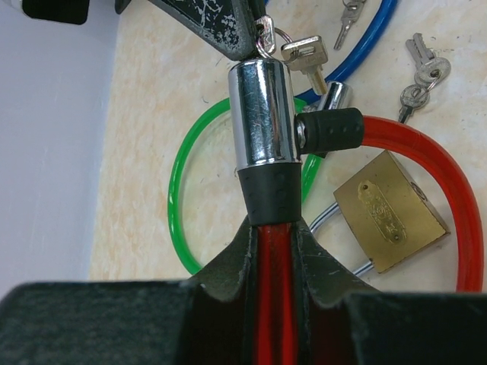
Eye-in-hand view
Actual length of the chrome cylinder @ column 262, row 106, please. Roughly is fine. Say it as you would aloud. Answer: Four centimetres.
In this image, which is closer: the brass padlock or the key @ column 304, row 55? Answer: The key.
To grasp the brass padlock, what opening width is needed? Roughly is fine. Say it as you would aloud. Answer: Five centimetres.
